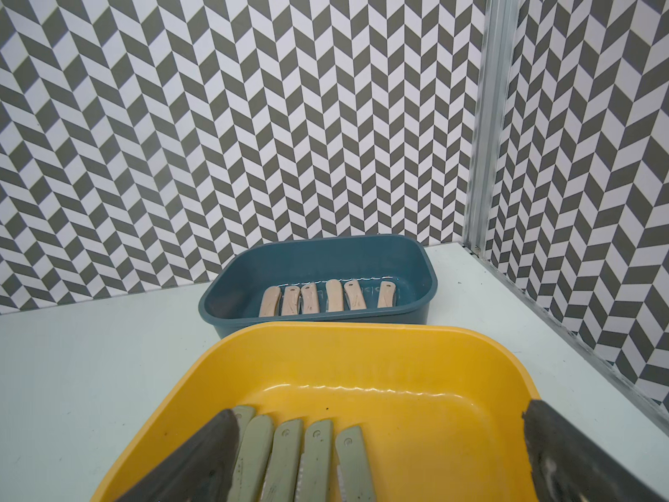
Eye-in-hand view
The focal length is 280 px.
Is pixel (645, 468) in excess of 90 millimeters from the lens?
Yes.
Checking: how far is pixel (102, 63) from pixel (524, 331) in millimeters?
584 millimeters.
depth of pixel (84, 171)
Use millimeters.
416 millimeters.
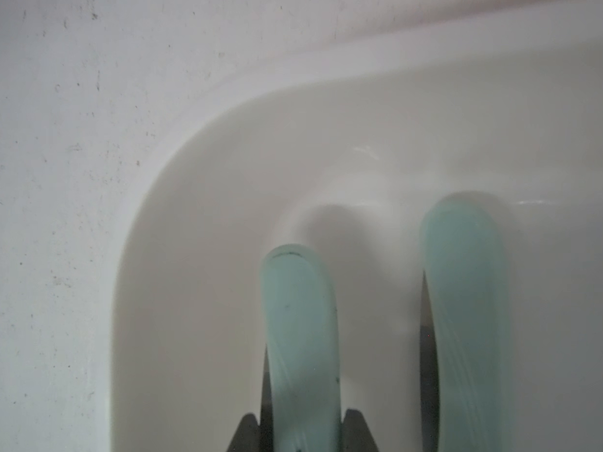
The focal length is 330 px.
Is pixel (459, 6) in excess of 70 millimeters from the lens?
Yes.
Checking: how far is pixel (459, 6) from pixel (565, 270) in millimeters?
80 millimeters.
depth of pixel (540, 159)
Use millimeters.
103 millimeters.
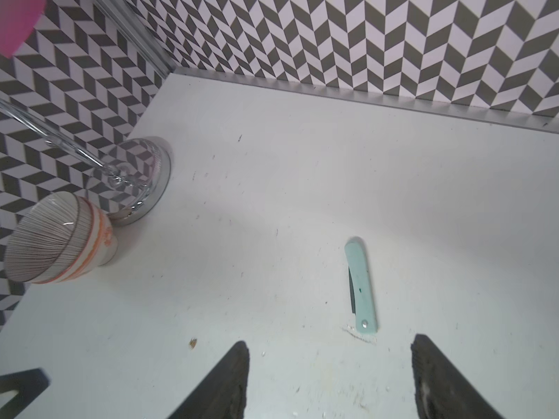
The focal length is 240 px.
Is pixel (479, 220) in excess of 100 millimeters from the lens?
Yes.
Checking: how far is pixel (141, 131) from pixel (531, 257) in millimeters?
618 millimeters.
depth of pixel (331, 23)
Use millimeters.
314 millimeters.
